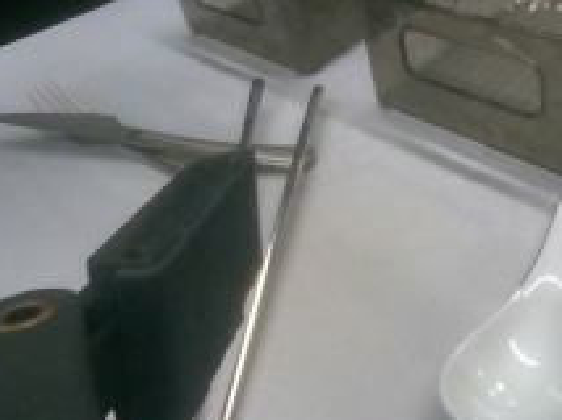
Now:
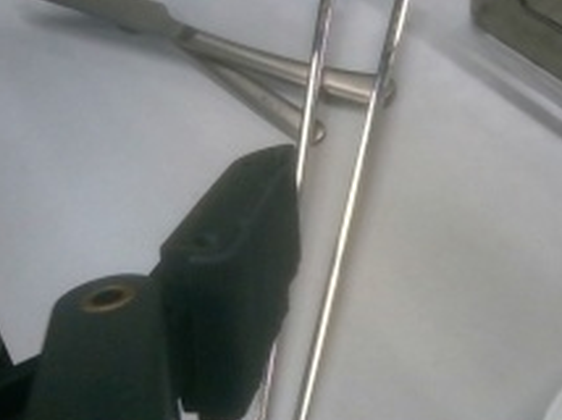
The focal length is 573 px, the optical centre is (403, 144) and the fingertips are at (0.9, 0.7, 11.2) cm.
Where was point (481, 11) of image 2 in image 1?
[385, 93]
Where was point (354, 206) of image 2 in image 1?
[274, 249]
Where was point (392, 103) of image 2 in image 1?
[312, 167]
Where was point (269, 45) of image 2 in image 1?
[206, 136]
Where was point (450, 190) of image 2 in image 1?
[362, 222]
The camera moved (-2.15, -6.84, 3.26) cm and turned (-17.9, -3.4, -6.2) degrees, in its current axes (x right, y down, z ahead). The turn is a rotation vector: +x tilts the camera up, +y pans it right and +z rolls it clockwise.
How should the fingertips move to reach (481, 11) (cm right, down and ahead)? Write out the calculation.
Match in image 1: (385, 93)
Lens distortion: small
With the camera's turn undone = (385, 93) rotated by (17.9, 3.4, 6.2) degrees = (436, -99)
Disparity in y = -99 - 11 = -110 px
Pixels from centre = -99 - 144 = -243 px
Depth = (focal length · move down - pixels from centre · move ahead) / disparity = (573 · (-6.84) - (-243) · 3.26) / (-110) = (-3919.32 - (-792.18)) / (-110) = -3127.14 / (-110) = 28.4 cm
Right of the camera = (x - centre x) · depth / focal length = (481 - 403) · 28.4 / 573 = 3.9 cm
Down from the camera = (y - centre y) · depth / focal length = (11 - 144) · 28.4 / 573 = -6.6 cm
From the fingertips = (right, down, depth) - fingertips = (3.9, -6.6, 28.4) - (0.9, 0.7, 11.2) = (3.0, -7.3, 17.2) cm
Would the fingertips close on that exact spot? no
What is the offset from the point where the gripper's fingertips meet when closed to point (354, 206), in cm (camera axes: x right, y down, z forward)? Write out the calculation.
Match in image 1: (274, 249)
Lens distortion: small
With the camera's turn undone = (274, 249) rotated by (17.9, 3.4, 6.2) degrees = (309, 56)
Disparity in y = 56 - 206 = -150 px
Pixels from centre = 56 - 144 = -88 px
Depth = (focal length · move down - pixels from centre · move ahead) / disparity = (573 · (-6.84) - (-88) · 3.26) / (-150) = (-3919.32 - (-286.88)) / (-150) = -3632.44 / (-150) = 24.2 cm
Right of the camera = (x - centre x) · depth / focal length = (354 - 403) · 24.2 / 573 = -2.1 cm
Down from the camera = (y - centre y) · depth / focal length = (206 - 144) · 24.2 / 573 = 2.6 cm
From the fingertips = (right, down, depth) - fingertips = (-2.1, 2.6, 24.2) - (0.9, 0.7, 11.2) = (-3.0, 1.9, 13.0) cm
Would the fingertips close on that exact spot? no
